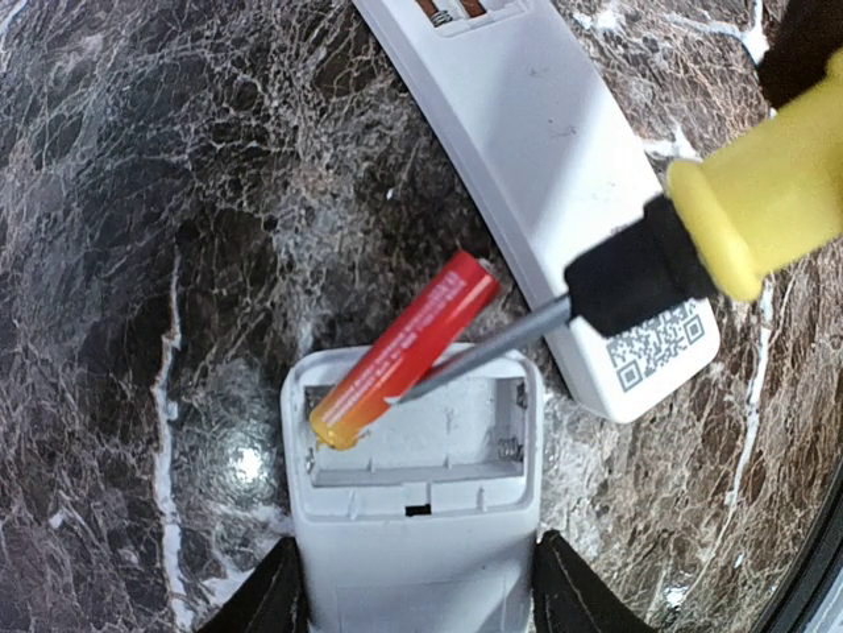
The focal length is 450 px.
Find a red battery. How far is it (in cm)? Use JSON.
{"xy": [464, 289], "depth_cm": 7.4}
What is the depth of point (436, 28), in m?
0.079
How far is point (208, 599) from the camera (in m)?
0.100
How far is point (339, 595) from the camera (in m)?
0.086
